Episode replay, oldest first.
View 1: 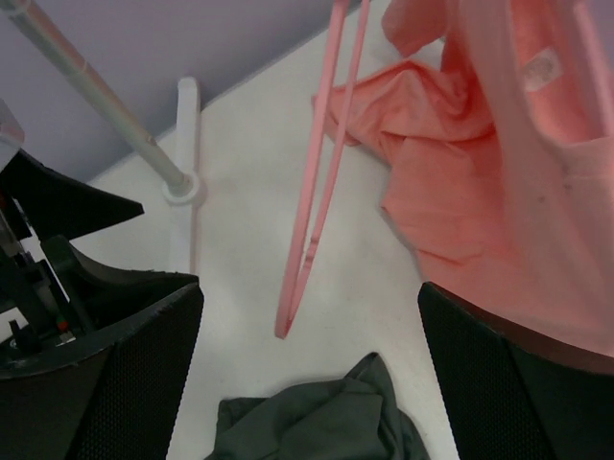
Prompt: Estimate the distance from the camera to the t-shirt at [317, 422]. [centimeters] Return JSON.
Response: {"estimate_cm": 38.8}

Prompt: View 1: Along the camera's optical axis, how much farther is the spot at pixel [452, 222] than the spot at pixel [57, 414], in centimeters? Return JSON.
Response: {"estimate_cm": 39.8}

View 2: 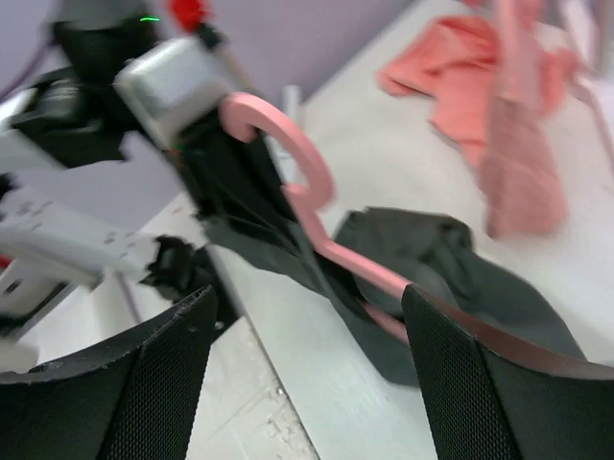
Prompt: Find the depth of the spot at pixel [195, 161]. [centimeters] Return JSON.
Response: {"estimate_cm": 24.4}

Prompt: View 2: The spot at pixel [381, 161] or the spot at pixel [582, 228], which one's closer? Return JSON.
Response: {"estimate": "spot at pixel [582, 228]"}

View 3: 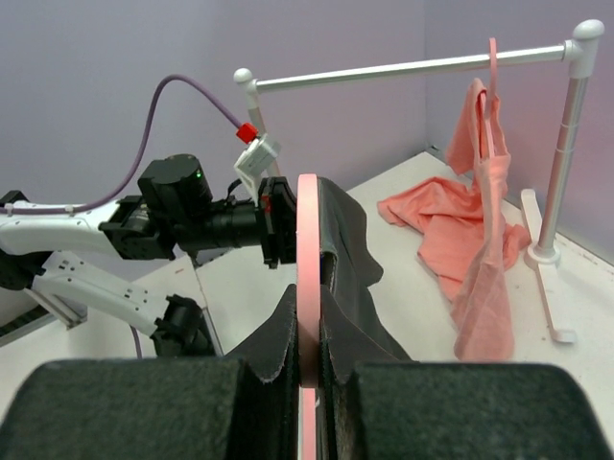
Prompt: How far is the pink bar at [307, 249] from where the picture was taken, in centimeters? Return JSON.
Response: {"estimate_cm": 11.5}

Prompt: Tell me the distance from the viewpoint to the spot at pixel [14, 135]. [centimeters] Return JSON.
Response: {"estimate_cm": 64.8}

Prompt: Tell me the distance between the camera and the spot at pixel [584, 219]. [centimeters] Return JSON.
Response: {"estimate_cm": 72.1}

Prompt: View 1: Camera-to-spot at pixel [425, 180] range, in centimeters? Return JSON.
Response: {"estimate_cm": 47.7}

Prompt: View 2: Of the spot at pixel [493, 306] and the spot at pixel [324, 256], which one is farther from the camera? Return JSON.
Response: {"estimate": "spot at pixel [493, 306]"}

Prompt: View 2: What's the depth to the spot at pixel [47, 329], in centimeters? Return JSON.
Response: {"estimate_cm": 86.6}

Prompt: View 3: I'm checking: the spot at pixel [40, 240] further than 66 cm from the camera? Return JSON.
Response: {"estimate": false}

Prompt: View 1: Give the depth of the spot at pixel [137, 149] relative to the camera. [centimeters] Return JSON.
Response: {"estimate_cm": 40.8}

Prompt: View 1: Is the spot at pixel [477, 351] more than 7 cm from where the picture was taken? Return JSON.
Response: {"estimate": true}

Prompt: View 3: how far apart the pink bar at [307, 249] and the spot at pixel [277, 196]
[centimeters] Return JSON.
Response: {"estimate_cm": 31.6}

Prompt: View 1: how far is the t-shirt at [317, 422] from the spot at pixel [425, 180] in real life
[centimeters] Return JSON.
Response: {"estimate_cm": 31.0}

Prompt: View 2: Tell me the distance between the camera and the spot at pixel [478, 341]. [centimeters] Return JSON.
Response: {"estimate_cm": 8.4}

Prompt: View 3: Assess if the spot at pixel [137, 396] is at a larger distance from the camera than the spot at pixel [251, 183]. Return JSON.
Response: {"estimate": false}

